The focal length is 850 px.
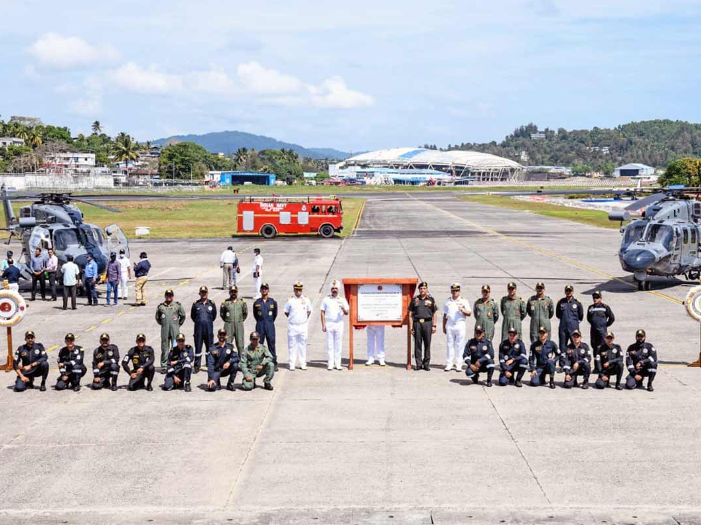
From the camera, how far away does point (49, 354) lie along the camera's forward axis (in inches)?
791

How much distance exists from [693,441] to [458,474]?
13.0 ft

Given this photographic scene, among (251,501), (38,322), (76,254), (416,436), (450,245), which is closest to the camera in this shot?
(251,501)

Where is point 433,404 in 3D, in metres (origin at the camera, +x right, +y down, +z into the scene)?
(1.47, 2.53, 15.17)

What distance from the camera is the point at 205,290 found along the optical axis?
58.7 ft

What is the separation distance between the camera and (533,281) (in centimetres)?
3310

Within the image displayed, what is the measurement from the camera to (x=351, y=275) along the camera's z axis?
34.8 metres

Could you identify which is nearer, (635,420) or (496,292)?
(635,420)

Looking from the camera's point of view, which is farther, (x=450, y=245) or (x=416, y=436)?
(x=450, y=245)

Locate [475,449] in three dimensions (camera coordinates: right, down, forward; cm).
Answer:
(185, 277, 1260)

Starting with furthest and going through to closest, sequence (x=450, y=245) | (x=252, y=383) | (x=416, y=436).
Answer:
(x=450, y=245) → (x=252, y=383) → (x=416, y=436)

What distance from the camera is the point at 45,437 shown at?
13424 mm

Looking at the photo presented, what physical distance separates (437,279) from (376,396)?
18.2 metres

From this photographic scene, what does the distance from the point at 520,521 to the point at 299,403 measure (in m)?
6.08

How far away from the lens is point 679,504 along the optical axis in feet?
34.2

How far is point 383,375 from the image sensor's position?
57.6ft

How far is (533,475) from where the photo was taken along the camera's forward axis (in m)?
11.5

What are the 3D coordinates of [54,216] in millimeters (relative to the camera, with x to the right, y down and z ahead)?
(-10887, -1678, 31593)

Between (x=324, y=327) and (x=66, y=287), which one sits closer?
(x=324, y=327)

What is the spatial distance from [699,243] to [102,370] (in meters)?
23.8

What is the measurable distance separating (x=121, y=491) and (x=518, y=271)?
1085 inches

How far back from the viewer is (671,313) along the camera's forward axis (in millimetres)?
25238

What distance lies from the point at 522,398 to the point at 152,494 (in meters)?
7.30
